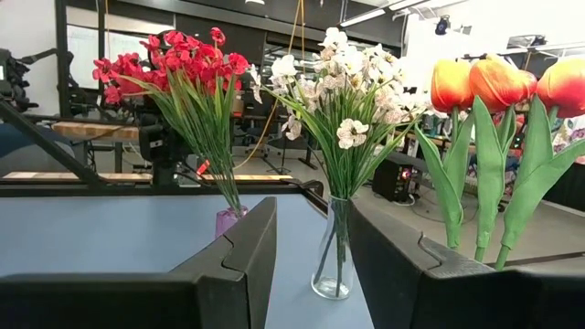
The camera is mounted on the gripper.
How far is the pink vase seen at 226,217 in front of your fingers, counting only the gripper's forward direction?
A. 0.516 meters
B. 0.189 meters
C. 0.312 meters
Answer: C. 0.312 meters
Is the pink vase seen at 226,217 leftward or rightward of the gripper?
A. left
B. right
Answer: A. left
